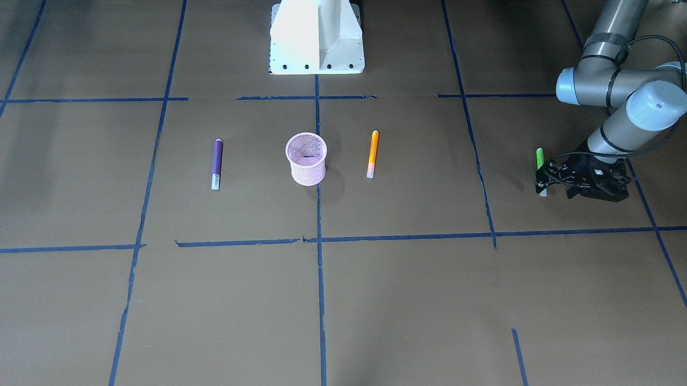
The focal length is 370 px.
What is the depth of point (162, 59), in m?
1.028
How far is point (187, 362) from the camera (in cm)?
72.4
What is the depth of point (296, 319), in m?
0.765
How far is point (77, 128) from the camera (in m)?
0.928
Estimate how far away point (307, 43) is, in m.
1.025
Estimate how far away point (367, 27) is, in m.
1.112
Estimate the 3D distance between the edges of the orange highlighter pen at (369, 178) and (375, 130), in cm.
13.0
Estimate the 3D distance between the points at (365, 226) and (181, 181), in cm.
44.8
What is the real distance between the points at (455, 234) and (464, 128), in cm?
30.2
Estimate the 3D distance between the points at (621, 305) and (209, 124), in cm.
104.9
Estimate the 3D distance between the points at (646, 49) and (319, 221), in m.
1.136
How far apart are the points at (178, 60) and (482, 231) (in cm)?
91.9
